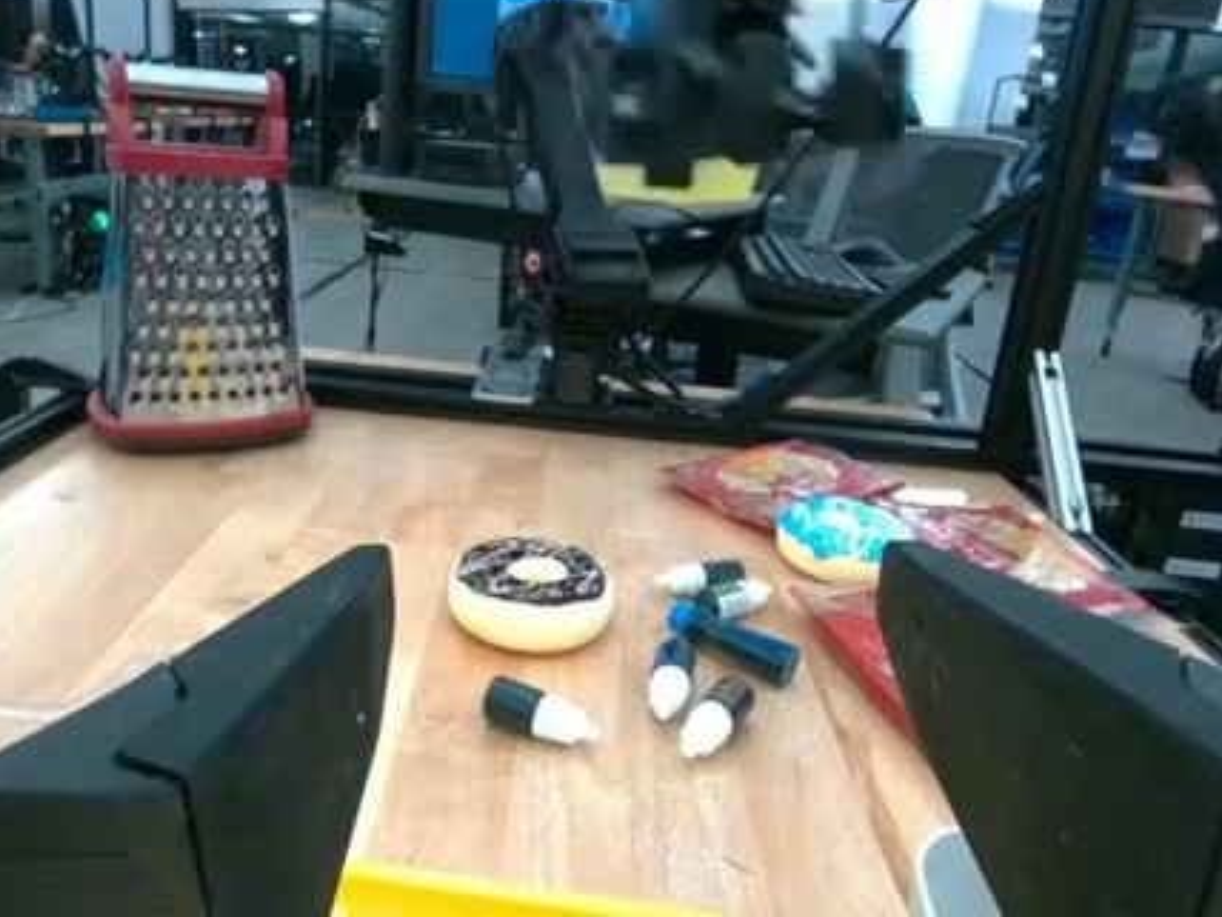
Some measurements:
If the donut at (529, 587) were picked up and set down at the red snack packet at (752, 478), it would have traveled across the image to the right.
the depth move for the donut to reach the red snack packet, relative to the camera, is farther
